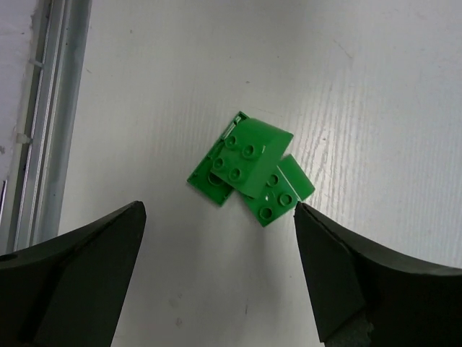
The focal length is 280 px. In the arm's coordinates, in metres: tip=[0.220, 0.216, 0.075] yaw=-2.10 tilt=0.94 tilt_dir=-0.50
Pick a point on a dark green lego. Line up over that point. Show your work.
Dark green lego: at (287, 186)
Going straight down, the gripper lands at: (225, 204)
Offset right in the picture ≈ 0.042 m
Offset up in the picture ≈ 0.013 m
Picture right, in the arm's axes = (cos(yaw), sin(yaw)) = (cos(-2.10), sin(-2.10)) = (-0.505, -0.863)
Picture up, in the arm's axes = (-sin(yaw), cos(yaw)) = (0.863, -0.505)
Move = offset right × picture right + offset up × picture up = 0.042 × (-0.505, -0.863) + 0.013 × (0.863, -0.505) = (-0.010, -0.043) m
Target = tip + move = (0.220, 0.216) + (-0.010, -0.043) = (0.210, 0.173) m
Distance to move = √((-0.010)² + (-0.043)²) = 0.044 m
Lined up before moving (within 0.02 m)? 0.044 ≥ 0.02, so no
